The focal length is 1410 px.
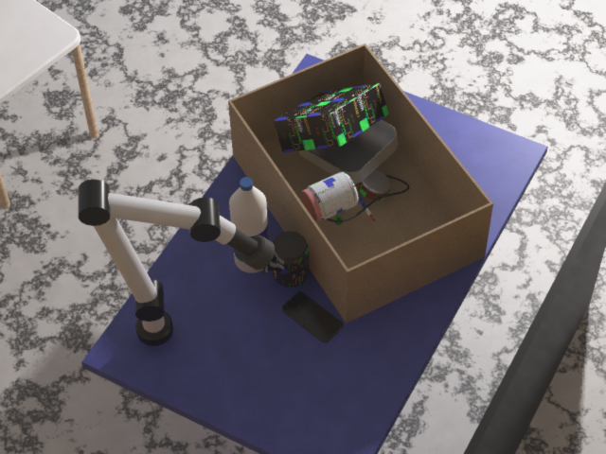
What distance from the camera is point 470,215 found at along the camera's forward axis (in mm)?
3319

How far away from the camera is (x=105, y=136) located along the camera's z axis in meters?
4.581

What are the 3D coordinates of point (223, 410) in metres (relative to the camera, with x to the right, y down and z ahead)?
(-0.184, 0.426, 3.267)

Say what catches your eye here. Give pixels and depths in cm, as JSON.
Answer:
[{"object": "phone", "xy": [312, 317], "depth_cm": 340.4}, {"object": "bottle", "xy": [248, 216], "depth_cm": 330.5}]

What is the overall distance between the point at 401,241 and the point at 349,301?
285mm

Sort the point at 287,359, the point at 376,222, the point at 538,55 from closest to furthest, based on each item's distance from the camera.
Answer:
the point at 287,359
the point at 376,222
the point at 538,55

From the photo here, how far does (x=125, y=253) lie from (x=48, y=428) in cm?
105.3

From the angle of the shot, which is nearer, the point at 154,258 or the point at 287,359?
the point at 287,359

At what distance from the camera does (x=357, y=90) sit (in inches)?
140.80

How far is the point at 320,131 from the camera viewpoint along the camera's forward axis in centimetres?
345.6

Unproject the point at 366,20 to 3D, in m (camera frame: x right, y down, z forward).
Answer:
(0.221, -0.717, 4.873)

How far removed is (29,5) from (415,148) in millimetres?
1394

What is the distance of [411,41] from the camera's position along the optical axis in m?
4.812

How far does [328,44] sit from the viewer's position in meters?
4.807

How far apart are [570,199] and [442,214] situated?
0.947 m

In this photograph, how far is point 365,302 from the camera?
3375mm

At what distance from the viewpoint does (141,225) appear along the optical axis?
436.6cm
